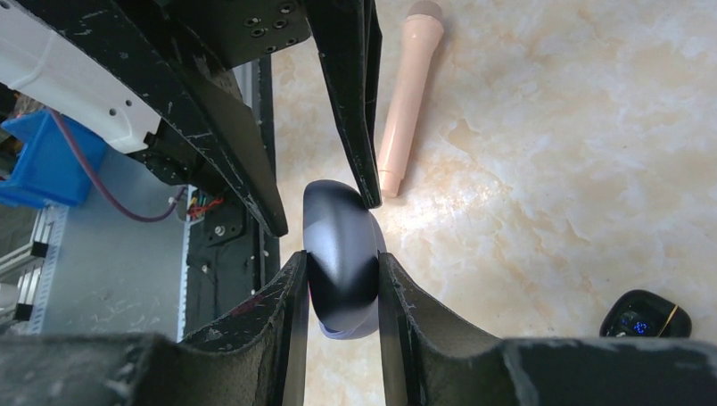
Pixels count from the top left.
1. How long would a straight line from point <473, 318> to point <60, 331> be? (in centimeters)
66.0
2. So how far away from us is point <473, 318> in this picture? (in centimeters)
33.7
3. Estimate the distance that separates point <392, 275> and point <388, 297>. (in centimeters)
1.0
4. Give me the range from the camera to point <427, 164>. (in centimeters)
41.5
